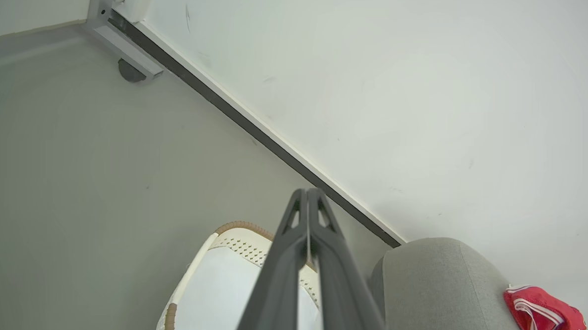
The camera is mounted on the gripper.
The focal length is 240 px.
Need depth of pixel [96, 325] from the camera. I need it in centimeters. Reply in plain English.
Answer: Looking through the camera, pixel [96, 325] is about 35.2 centimeters away.
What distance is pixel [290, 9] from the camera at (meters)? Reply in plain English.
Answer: The distance between the lens and pixel [290, 9] is 0.613 meters.
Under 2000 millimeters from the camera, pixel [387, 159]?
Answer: yes
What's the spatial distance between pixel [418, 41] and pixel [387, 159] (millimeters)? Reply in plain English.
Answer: As the crow flies, pixel [418, 41] to pixel [387, 159] is 349 millimeters.
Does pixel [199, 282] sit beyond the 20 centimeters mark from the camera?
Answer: yes
